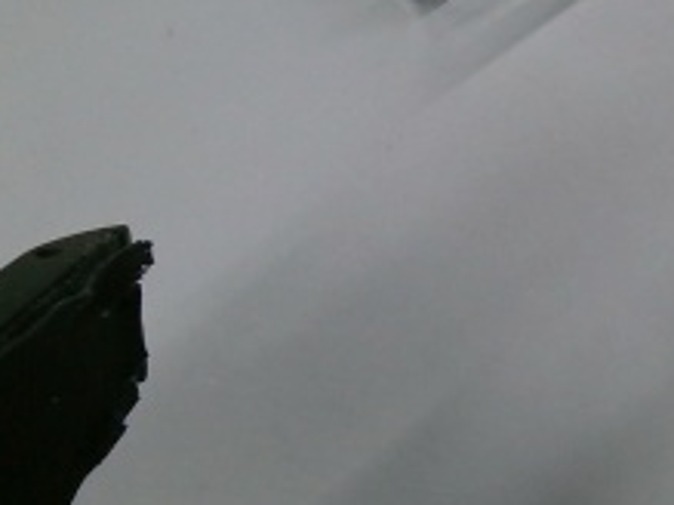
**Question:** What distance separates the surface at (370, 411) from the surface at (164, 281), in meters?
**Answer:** 0.060 meters.

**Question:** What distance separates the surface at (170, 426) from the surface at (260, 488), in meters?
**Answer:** 0.025 meters.

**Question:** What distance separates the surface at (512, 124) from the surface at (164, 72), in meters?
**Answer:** 0.099 meters.

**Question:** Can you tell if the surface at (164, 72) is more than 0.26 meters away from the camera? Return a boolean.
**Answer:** False

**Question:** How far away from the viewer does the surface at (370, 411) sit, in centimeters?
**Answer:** 14.0 centimeters.

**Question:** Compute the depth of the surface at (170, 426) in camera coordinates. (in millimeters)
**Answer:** 149 millimeters.

